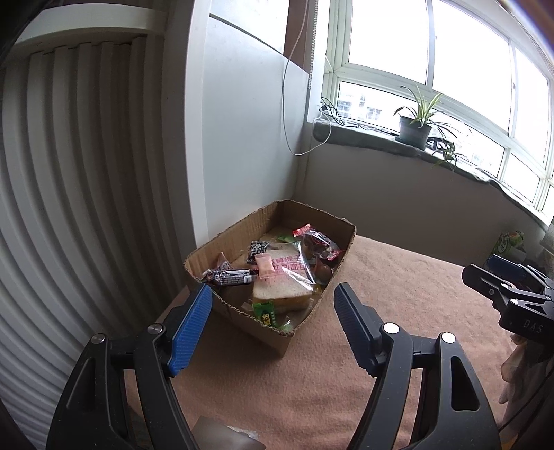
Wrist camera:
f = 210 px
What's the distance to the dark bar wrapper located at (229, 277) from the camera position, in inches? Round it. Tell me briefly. 10 in or so.
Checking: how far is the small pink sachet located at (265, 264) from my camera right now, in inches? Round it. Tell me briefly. It's about 11 in away.
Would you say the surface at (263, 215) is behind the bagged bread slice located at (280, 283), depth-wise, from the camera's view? yes
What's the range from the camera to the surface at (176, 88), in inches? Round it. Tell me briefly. 7 in from the camera.
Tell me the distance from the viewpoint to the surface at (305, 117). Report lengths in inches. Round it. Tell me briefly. The depth is 29 in.
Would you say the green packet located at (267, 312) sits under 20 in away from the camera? yes
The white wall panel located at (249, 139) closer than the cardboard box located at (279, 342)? no
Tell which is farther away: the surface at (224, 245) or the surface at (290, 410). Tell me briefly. The surface at (224, 245), by depth.
